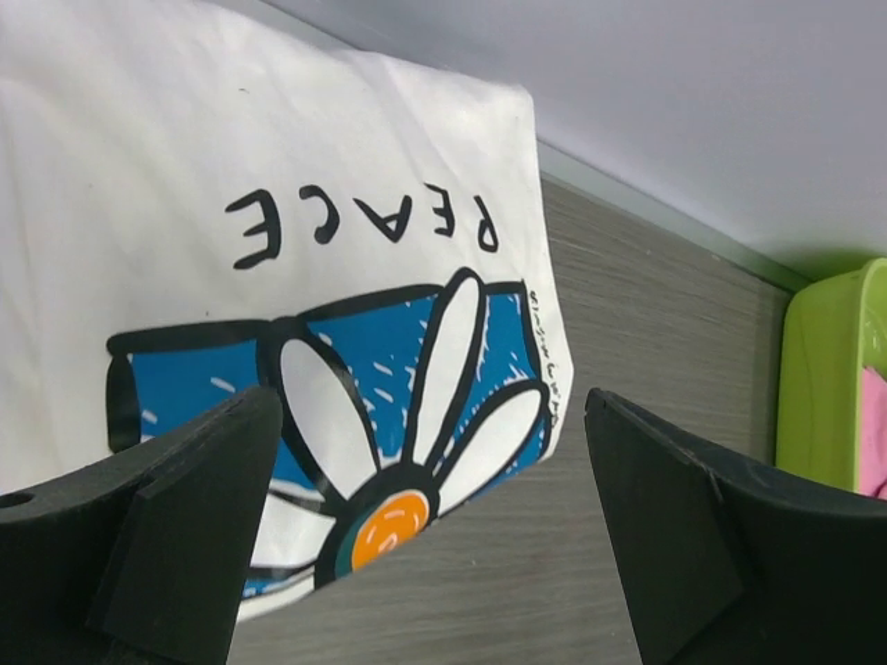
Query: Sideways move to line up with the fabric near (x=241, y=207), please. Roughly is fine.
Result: left by 62 mm
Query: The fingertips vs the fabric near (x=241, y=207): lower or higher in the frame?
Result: lower
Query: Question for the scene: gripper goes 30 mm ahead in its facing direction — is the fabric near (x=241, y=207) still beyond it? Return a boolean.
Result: true
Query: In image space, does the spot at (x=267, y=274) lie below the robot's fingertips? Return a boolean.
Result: false
